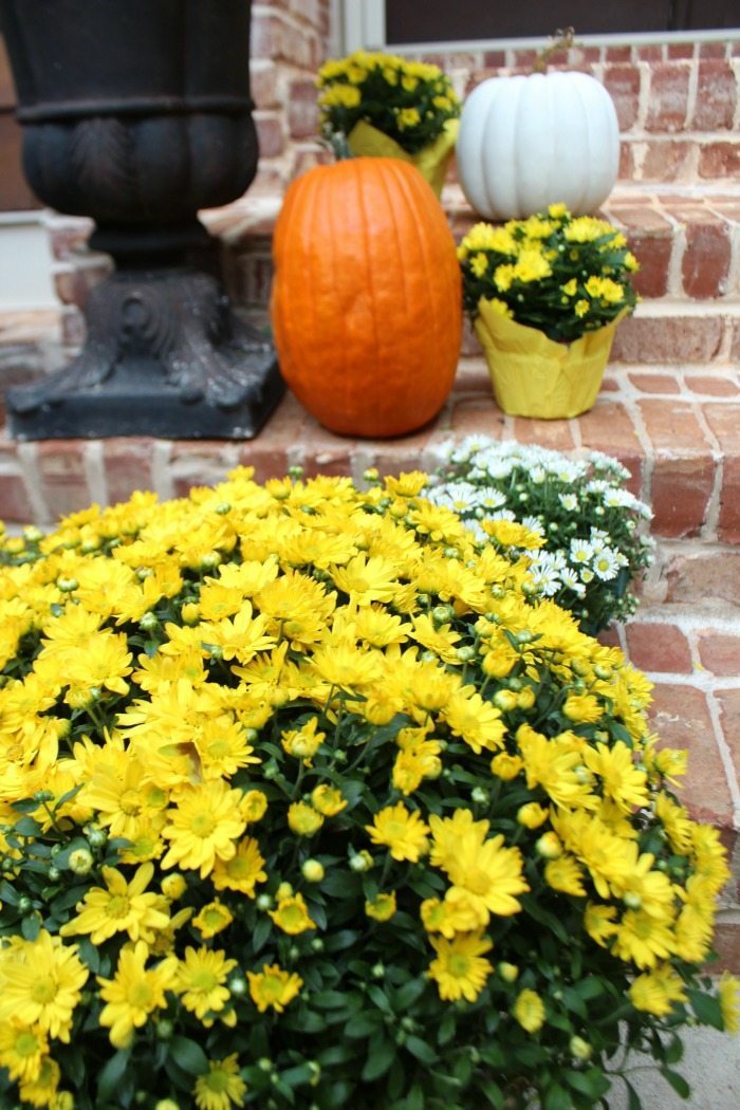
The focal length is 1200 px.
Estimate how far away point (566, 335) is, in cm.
145.7
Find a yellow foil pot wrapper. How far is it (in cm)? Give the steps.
Location: (541, 367)
Opposite edges: (483, 348), (600, 385)
Span in pixels = sqrt((600 - 483)^2 + (385 - 348)^2) = 123 px
Physical span: about 15.6 cm
Depth = focal length * physical span / span in pixels = 1200 * 15.6 / 123 = 152.2 cm
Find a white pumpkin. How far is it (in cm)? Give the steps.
Location: (537, 145)
Opposite edges: (457, 163), (618, 126)
Span in pixels = sqrt((618 - 457)^2 + (163 - 126)^2) = 165 px
Physical span: about 23.7 cm
Depth = focal length * physical span / span in pixels = 1200 * 23.7 / 165 = 172.4 cm
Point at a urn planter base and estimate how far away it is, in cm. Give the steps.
Location: (155, 367)
Opposite edges: (6, 398), (271, 345)
Span in pixels = sqrt((271 - 6)^2 + (398 - 345)^2) = 270 px
Physical span: about 35.2 cm
Depth = focal length * physical span / span in pixels = 1200 * 35.2 / 270 = 156.4 cm
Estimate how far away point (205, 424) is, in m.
1.54
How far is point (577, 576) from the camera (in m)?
1.24
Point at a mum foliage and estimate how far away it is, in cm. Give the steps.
Location: (557, 516)
Opposite edges: (448, 443), (640, 578)
Span in pixels = sqrt((640 - 448)^2 + (578 - 443)^2) = 235 px
Physical span: about 25.1 cm
Depth = focal length * physical span / span in pixels = 1200 * 25.1 / 235 = 128.2 cm
